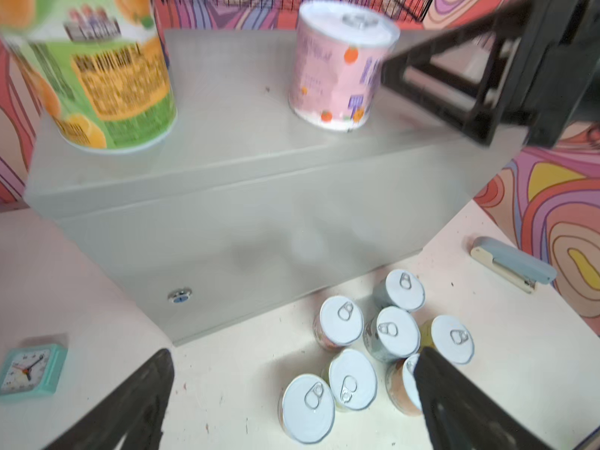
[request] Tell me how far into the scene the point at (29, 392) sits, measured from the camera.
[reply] Maybe 33.3 cm.
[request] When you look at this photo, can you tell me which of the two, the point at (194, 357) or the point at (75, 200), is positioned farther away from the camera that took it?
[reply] I'd go with the point at (194, 357).
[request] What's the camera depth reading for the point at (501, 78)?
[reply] Its depth is about 13.6 cm.
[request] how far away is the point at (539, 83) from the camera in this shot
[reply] It's about 12.8 cm away.
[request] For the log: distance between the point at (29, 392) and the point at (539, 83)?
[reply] That's roughly 59.5 cm.
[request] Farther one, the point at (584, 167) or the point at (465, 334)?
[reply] the point at (584, 167)
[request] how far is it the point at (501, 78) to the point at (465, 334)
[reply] Approximately 43.1 cm.
